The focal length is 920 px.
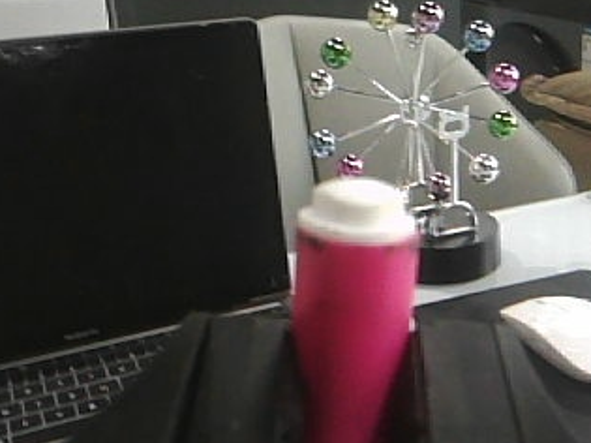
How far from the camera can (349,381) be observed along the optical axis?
109mm

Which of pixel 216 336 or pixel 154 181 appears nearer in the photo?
pixel 216 336

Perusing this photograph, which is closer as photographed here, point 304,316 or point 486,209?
point 304,316

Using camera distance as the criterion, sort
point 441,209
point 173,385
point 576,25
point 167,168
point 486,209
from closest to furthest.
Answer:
point 173,385 → point 167,168 → point 441,209 → point 486,209 → point 576,25

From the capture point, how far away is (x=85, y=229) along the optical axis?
636 mm

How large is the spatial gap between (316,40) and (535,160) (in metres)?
0.269

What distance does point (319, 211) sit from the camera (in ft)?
0.352

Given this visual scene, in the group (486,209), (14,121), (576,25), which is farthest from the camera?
(576,25)

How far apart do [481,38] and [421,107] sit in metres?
0.069

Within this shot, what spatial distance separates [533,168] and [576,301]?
31.8cm

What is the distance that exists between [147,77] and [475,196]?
420 millimetres

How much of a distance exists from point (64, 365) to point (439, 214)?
11.89 inches

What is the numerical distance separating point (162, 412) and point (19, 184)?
1.810ft

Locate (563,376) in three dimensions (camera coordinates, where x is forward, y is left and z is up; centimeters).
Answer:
(56.8, -16.6, -9.6)

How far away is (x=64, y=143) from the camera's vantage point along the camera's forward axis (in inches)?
24.52

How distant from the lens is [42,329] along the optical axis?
0.636m

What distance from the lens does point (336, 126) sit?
2.919 feet

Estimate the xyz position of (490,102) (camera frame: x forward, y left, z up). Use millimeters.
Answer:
(940, -201, 123)

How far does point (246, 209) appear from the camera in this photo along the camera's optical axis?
2.212ft

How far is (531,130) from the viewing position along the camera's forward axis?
0.931 meters

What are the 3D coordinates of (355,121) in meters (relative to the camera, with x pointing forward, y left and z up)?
(0.893, -0.058, 0.098)

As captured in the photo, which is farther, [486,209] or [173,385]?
[486,209]

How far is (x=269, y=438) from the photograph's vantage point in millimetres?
93
